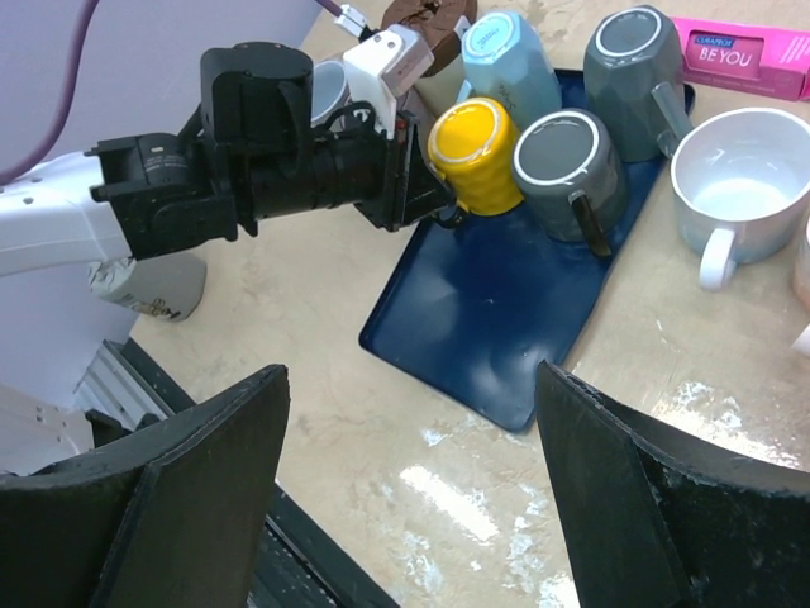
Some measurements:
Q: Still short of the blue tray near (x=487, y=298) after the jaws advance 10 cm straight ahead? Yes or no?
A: Yes
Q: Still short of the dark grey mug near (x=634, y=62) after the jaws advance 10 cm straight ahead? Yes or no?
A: Yes
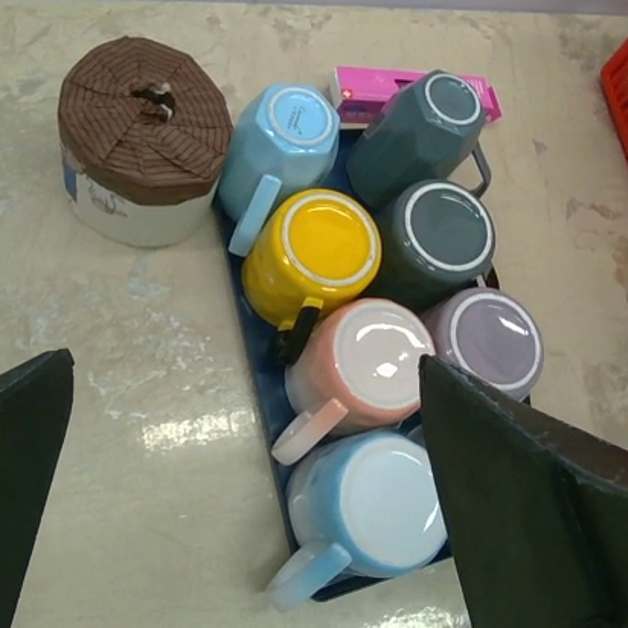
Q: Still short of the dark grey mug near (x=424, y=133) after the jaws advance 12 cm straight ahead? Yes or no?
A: Yes
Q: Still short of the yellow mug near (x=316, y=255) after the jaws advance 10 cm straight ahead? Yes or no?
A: Yes
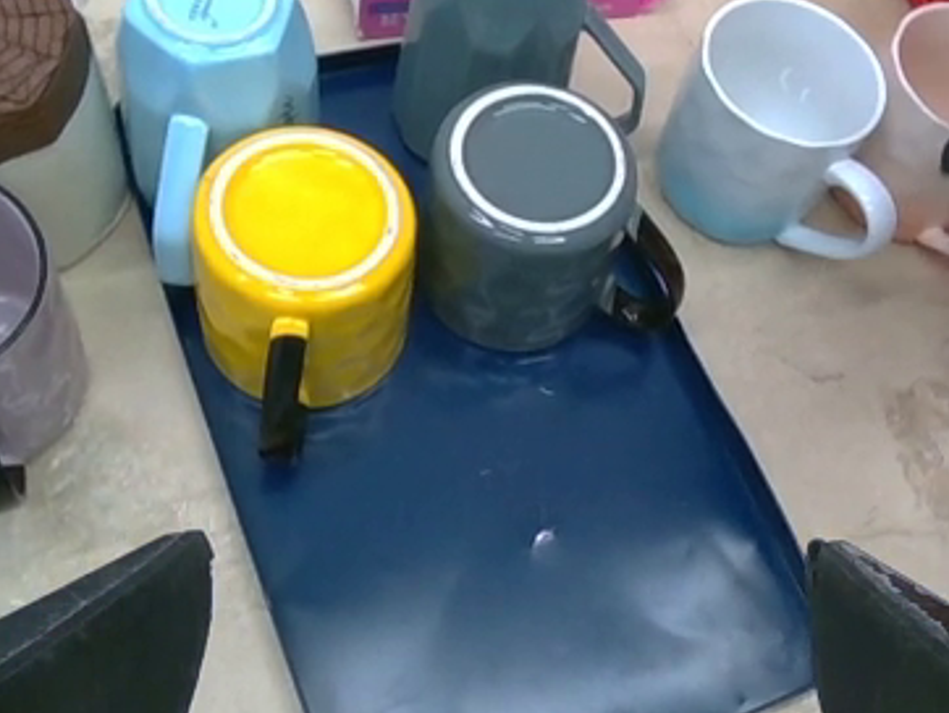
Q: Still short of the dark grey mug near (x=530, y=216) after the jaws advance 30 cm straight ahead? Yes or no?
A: No
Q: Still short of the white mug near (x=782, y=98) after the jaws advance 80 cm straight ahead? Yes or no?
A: No
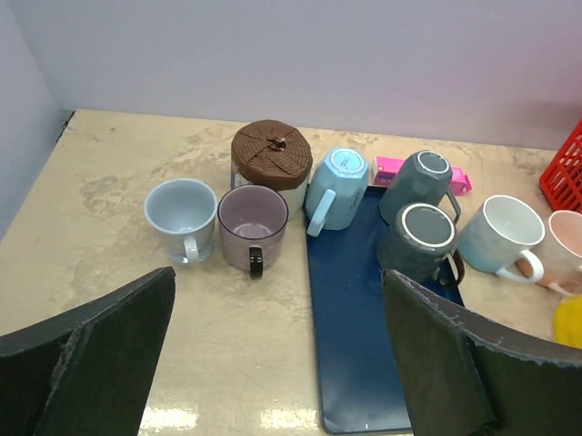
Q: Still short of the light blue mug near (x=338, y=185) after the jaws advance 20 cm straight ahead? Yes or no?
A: Yes
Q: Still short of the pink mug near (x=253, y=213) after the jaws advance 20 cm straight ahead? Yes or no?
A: Yes
